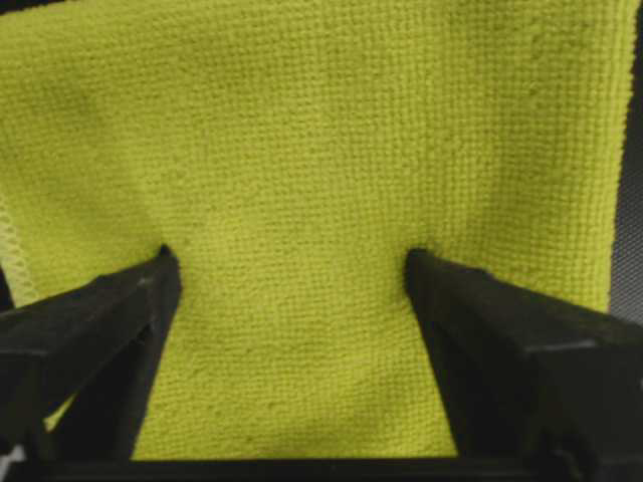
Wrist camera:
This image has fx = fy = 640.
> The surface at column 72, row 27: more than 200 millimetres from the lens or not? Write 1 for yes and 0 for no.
0
